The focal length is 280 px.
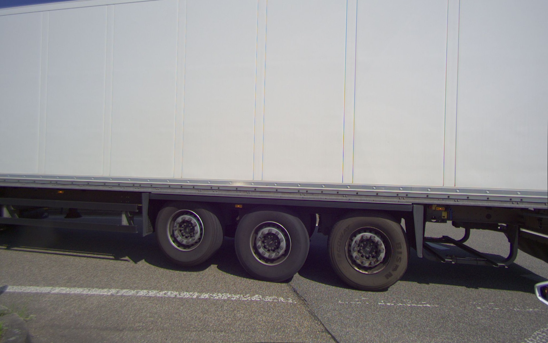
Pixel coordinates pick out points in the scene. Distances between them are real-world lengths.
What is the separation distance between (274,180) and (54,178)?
368 cm

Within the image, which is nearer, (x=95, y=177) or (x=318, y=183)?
(x=318, y=183)

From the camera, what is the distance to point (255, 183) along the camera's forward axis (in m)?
3.88

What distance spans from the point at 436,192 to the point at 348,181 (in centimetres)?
114

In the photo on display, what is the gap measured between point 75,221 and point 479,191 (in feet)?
30.0

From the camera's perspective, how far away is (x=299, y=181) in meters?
3.74

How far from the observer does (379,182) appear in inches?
153

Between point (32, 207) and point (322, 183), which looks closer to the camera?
point (322, 183)

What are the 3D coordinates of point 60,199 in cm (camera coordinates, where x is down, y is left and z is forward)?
(45, 392, 512)

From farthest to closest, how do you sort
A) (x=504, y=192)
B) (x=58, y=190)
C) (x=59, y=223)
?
(x=59, y=223)
(x=58, y=190)
(x=504, y=192)

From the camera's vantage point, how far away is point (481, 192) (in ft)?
11.1

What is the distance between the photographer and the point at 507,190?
324 centimetres

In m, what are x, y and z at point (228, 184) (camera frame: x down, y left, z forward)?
(0.15, 0.71, 4.14)

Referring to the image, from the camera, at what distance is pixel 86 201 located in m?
5.76

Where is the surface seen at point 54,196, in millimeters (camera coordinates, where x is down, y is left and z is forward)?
(411, 4119, 5229)

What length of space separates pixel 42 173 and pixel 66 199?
661 mm

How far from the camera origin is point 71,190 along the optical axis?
4.86m

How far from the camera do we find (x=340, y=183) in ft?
13.0

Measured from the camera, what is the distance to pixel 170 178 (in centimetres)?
416

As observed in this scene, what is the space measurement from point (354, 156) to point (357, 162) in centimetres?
9

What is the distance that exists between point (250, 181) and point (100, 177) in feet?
8.12

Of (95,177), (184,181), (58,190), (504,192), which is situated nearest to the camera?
(504,192)
